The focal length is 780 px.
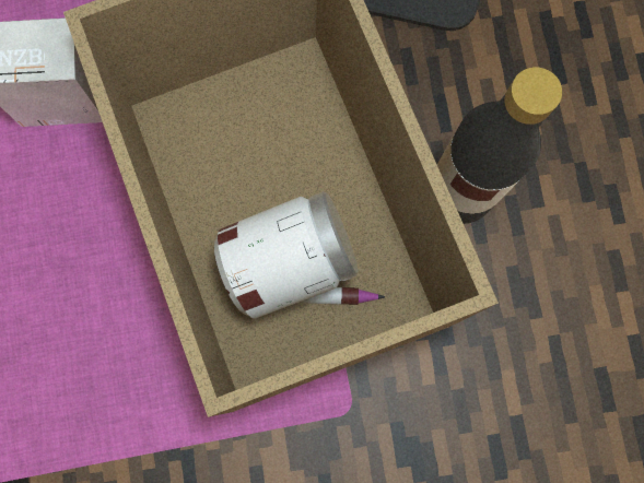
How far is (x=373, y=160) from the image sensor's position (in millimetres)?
677

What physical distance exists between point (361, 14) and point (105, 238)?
0.303m

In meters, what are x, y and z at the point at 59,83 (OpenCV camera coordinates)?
(-0.210, -0.127, 0.614)

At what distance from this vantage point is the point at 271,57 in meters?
0.717

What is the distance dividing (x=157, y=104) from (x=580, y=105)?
15.11 inches

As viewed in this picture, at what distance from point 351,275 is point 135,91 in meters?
0.258

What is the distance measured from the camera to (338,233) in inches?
23.16

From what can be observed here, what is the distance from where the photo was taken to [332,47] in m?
0.664

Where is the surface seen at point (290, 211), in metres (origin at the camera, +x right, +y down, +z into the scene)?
(-0.024, -0.023, 0.594)

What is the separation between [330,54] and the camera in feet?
2.242

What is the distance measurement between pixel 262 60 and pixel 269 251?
0.720 feet

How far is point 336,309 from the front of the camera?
672 mm

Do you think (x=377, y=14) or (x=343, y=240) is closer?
(x=343, y=240)

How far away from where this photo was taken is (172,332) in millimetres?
668

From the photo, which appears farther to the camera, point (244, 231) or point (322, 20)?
point (322, 20)

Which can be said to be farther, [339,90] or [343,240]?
[339,90]

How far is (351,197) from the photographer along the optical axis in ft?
2.271

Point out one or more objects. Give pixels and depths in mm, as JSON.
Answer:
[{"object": "box", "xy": [35, 72], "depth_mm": 607}, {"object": "jar", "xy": [284, 255], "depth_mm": 583}, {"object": "bottle", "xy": [498, 143], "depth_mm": 527}]
